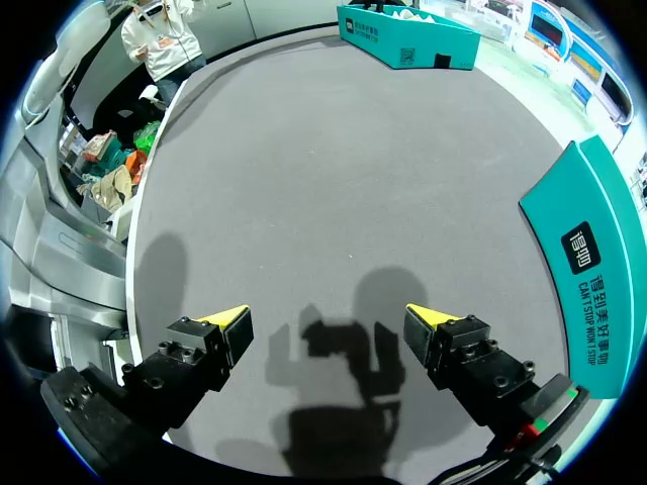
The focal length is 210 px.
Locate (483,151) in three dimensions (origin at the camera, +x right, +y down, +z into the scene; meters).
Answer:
(0.250, -0.131, 0.259)

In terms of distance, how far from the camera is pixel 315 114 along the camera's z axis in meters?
0.325

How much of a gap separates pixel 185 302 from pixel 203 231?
100 mm

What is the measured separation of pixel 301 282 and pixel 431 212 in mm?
167

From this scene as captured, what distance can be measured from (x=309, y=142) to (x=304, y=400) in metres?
0.329

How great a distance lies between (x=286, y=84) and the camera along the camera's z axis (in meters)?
0.390

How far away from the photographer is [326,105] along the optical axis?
1.094 ft

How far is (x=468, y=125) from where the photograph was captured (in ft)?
0.932

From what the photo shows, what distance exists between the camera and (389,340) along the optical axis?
0.184 meters

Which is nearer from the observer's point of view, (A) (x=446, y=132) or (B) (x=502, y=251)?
(B) (x=502, y=251)

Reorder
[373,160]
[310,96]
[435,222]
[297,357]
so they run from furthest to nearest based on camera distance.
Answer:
[310,96]
[373,160]
[435,222]
[297,357]

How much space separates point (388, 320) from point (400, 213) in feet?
0.390

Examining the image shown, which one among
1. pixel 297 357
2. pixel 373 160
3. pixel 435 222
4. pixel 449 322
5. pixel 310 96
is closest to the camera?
pixel 449 322

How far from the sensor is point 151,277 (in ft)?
0.799

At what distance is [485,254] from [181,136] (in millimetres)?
608

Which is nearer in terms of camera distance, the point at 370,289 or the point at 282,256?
the point at 370,289

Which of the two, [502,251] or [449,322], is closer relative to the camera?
[449,322]

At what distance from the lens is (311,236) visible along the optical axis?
23.7cm

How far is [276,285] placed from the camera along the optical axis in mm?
220

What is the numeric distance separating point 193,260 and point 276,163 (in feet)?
0.584

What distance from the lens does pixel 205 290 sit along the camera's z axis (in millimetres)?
226

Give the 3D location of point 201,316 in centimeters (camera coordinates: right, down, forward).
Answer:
(-15.4, 10.3, 21.4)

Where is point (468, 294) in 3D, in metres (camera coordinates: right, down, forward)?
(0.151, 0.067, 0.188)
